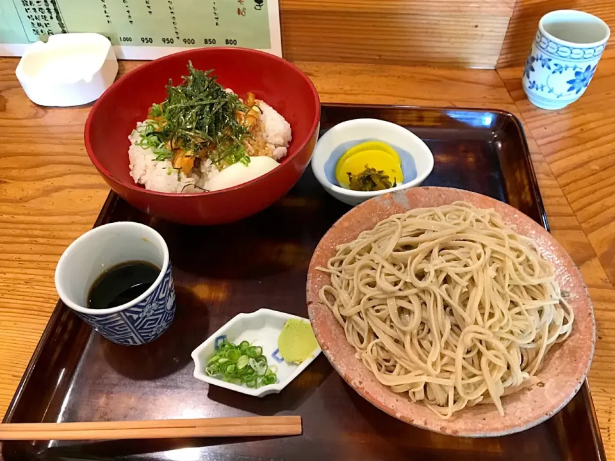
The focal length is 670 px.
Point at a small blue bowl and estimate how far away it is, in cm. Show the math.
Location: (362, 134)
Edges: (312, 158), (430, 152)
Span in the image = √((430 - 312)² + (158 - 152)²) = 118 px
Real span ≈ 11.2 cm
Distance from the camera = focal length × real span / span in the image = 670 × 11.2 / 118 = 63.6 cm
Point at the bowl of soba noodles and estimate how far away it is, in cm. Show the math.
Location: (450, 312)
Edges: (314, 251), (586, 371)
Span in the image = √((586 - 314)² + (371 - 251)²) = 297 px
Real span ≈ 22.3 cm
Distance from the camera = focal length × real span / span in the image = 670 × 22.3 / 297 = 50.3 cm
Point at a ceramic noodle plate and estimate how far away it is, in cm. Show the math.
Location: (476, 417)
Edges: (314, 253), (578, 384)
Span in the image = √((578 - 314)² + (384 - 253)²) = 295 px
Real span ≈ 20.7 cm
Distance from the camera = focal length × real span / span in the image = 670 × 20.7 / 295 = 47.0 cm
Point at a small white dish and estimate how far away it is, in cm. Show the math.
Location: (256, 336)
Edges: (191, 354), (319, 347)
Span in the image = √((319 - 191)² + (354 - 347)²) = 128 px
Real span ≈ 9.9 cm
Distance from the camera = focal length × real span / span in the image = 670 × 9.9 / 128 = 51.8 cm
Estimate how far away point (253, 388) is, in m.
0.49
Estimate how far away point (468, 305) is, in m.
0.50
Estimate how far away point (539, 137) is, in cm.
67.6
